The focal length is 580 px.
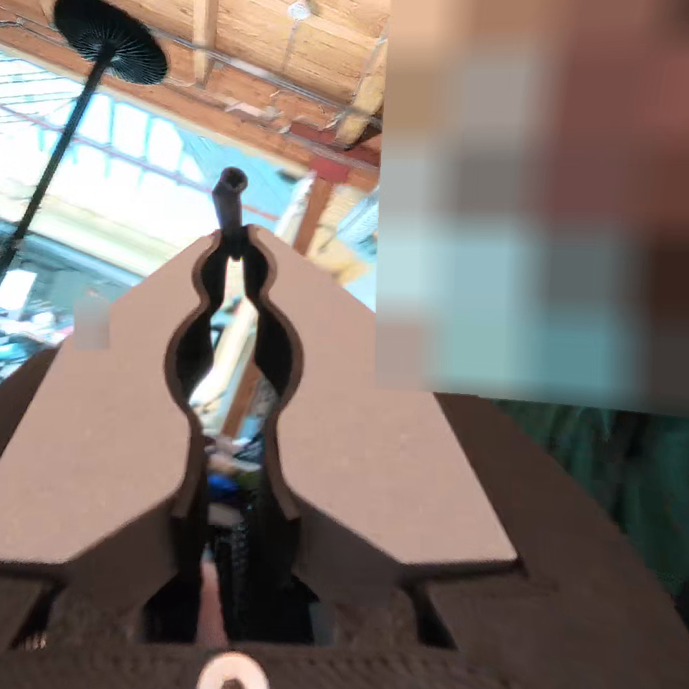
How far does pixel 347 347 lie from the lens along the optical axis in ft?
0.315

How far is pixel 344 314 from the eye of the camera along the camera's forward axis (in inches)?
4.06

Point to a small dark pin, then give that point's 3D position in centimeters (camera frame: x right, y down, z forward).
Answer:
[230, 198], at (-2.6, -3.2, 12.1)

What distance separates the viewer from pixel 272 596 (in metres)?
0.238

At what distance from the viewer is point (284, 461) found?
0.076 metres

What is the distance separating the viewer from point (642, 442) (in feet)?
1.159

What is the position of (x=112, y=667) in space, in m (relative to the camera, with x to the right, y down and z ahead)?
(-0.021, 0.028, 0.050)

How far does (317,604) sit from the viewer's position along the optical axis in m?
0.227

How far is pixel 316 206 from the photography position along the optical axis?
4.594 meters

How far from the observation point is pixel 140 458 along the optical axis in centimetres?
7.3
